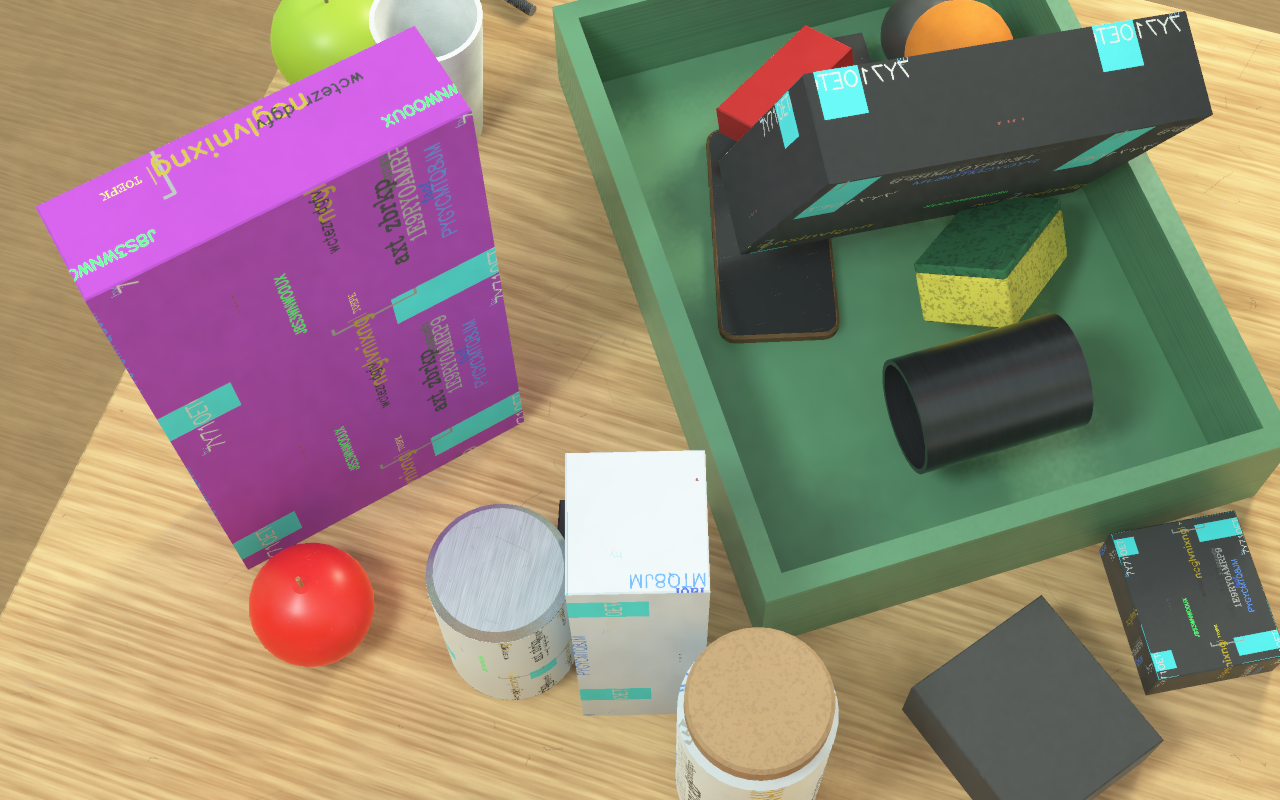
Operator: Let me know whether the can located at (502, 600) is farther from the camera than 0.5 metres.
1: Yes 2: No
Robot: 1
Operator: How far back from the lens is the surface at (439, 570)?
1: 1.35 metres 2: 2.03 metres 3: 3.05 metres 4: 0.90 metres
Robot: 4
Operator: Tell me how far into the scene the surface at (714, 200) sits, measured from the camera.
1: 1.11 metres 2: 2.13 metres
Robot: 1
